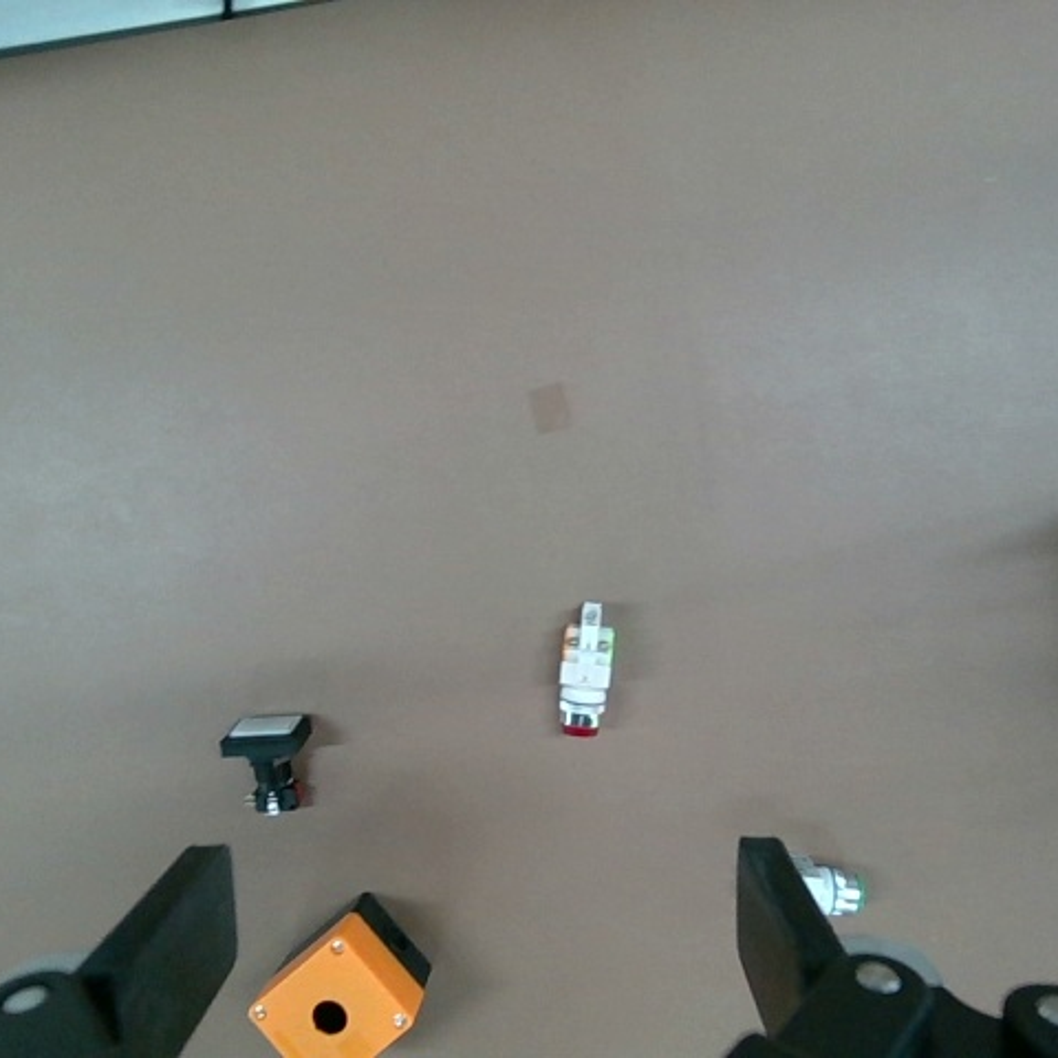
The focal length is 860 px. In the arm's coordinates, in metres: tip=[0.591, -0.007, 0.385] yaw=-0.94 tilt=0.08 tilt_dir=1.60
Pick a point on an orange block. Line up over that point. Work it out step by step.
Orange block: at (349, 992)
Going straight down, the gripper lands at: (570, 607)
Error right in the image ≈ -0.134 m
Error up in the image ≈ -0.223 m
Image right, in the arm's axes = (cos(yaw), sin(yaw)) = (cos(-0.94), sin(-0.94)) = (0.590, -0.808)
Image up, in the arm's axes = (-sin(yaw), cos(yaw)) = (0.808, 0.590)
Move = error right · image right + error up · image up = -0.134 · (0.590, -0.808) + (-0.223) · (0.808, 0.590) = (-0.259, -0.023) m
Target = tip + move = (0.591, -0.007) + (-0.259, -0.023) = (0.332, -0.030) m
Length of the move = √((-0.259)² + (-0.023)²) = 0.260 m
Lined up before moving (within 0.02 m)? 0.260 ≥ 0.02, so no
